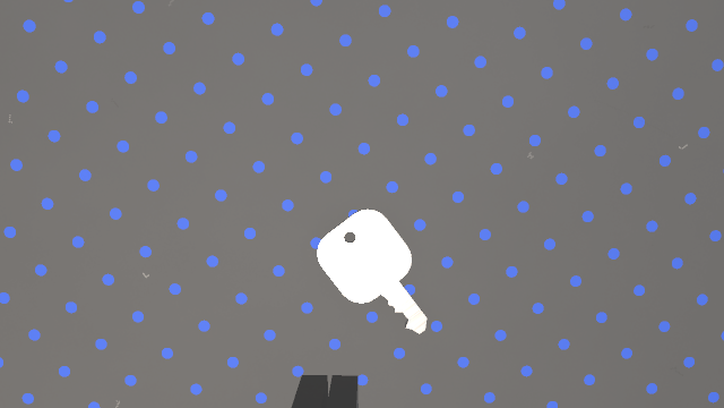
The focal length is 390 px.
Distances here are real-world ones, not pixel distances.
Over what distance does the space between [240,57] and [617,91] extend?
5.09 inches

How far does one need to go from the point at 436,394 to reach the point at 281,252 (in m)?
0.076

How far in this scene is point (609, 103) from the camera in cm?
13.5

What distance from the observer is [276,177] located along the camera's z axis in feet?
0.441

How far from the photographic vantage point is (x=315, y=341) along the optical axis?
13.8cm

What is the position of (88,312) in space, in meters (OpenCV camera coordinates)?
(-0.095, 0.038, 0.136)

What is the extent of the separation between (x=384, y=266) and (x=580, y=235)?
0.070m

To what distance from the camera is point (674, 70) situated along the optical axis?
134mm

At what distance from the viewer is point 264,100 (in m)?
0.133

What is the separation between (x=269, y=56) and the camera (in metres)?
0.132

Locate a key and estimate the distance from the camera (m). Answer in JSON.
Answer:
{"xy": [370, 263], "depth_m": 0.133}

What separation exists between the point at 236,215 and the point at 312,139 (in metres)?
0.037

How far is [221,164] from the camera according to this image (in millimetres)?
134

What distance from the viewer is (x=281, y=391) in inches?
5.49

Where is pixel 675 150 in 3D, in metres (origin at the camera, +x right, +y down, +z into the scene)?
(0.109, -0.019, 0.136)
